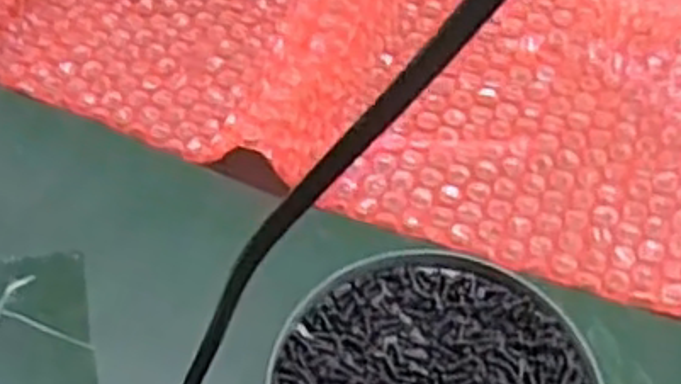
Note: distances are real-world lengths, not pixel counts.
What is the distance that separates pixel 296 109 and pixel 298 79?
15 mm

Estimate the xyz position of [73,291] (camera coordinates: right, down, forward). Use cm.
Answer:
(-10.7, 4.0, 38.8)

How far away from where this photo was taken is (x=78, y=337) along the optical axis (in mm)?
376

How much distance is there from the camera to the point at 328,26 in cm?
43.3

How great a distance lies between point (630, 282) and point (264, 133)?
0.155 metres

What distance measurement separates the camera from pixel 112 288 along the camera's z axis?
15.29 inches

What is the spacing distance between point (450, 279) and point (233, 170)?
0.105 meters

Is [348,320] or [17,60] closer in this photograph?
[348,320]

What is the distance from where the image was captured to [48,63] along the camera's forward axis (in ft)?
1.479

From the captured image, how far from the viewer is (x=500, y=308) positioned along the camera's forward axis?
36.8 centimetres

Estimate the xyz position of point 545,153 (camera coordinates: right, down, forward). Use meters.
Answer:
(0.087, -0.017, 0.427)

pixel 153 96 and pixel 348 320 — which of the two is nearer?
pixel 348 320

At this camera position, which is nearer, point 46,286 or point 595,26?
point 46,286

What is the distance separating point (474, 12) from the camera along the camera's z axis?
6.76 inches

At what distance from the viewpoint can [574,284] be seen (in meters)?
0.390

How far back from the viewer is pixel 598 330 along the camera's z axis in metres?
0.380

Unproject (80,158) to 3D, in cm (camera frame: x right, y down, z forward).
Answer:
(-11.5, -1.5, 42.8)

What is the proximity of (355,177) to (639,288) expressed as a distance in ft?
0.392

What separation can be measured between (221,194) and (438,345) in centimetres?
11.4

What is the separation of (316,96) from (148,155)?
78 millimetres

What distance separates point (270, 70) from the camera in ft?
1.445
